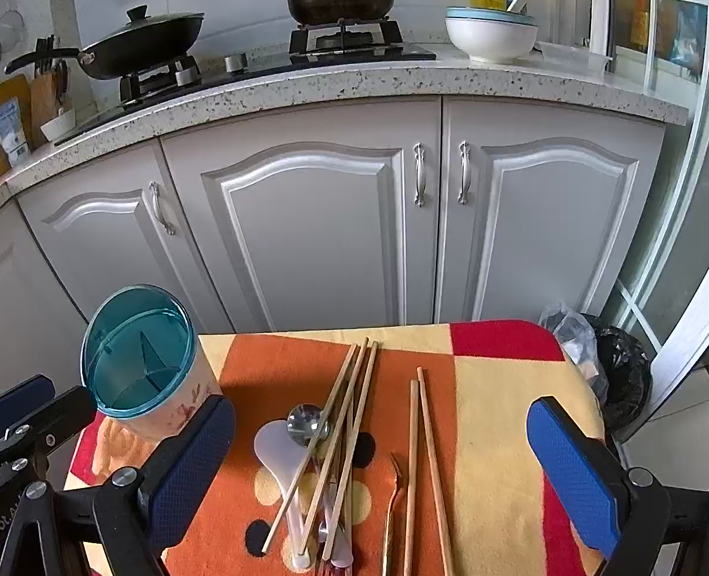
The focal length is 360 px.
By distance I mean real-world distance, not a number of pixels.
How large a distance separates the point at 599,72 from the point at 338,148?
53.7cm

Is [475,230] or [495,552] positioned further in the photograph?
[475,230]

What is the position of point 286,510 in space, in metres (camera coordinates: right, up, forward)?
(-0.059, -0.183, 0.255)

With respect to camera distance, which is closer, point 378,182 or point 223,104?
point 223,104

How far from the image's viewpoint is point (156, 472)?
0.07m

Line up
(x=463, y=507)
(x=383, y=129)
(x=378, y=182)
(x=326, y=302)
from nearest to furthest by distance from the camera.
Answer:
(x=463, y=507) → (x=383, y=129) → (x=378, y=182) → (x=326, y=302)

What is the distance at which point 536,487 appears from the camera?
0.26m

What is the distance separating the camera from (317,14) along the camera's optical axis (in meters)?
0.55

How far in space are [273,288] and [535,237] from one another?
517 mm

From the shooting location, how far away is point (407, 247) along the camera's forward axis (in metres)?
0.64

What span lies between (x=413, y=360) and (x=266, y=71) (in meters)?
0.48

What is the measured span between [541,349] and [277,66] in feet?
1.83

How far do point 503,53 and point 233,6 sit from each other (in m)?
0.80

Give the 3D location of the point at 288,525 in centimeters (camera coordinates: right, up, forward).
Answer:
(-5.8, -19.6, 25.1)

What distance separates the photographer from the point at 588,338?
640 mm

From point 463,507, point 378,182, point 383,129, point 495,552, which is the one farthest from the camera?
point 378,182

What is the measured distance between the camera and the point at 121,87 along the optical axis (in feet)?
2.18

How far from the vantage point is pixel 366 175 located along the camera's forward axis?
543mm

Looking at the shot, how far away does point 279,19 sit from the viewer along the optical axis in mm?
791

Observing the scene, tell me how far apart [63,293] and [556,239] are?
113.3cm

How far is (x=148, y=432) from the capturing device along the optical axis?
9.84 inches

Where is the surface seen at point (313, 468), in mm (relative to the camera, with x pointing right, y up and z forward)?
(-39, -163, 297)

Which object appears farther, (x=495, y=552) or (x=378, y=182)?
(x=378, y=182)
